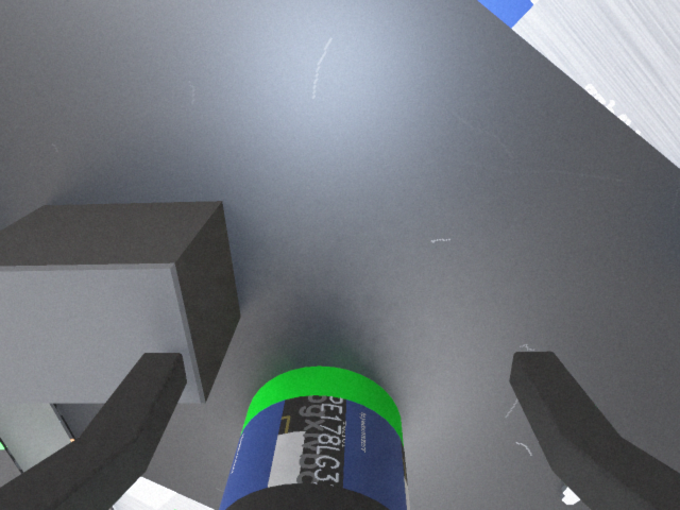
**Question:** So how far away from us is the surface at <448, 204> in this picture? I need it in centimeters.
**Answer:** About 14.2 cm.

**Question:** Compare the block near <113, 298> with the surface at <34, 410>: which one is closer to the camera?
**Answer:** That's the block near <113, 298>.

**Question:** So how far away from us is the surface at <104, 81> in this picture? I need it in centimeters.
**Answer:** Roughly 13.1 cm from the viewpoint.

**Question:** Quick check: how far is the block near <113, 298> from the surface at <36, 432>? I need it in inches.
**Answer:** That's roughly 4.1 in.

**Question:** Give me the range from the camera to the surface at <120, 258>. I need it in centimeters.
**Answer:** 11.0 cm.

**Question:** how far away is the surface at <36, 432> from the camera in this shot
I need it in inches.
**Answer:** About 7.0 in from the camera.

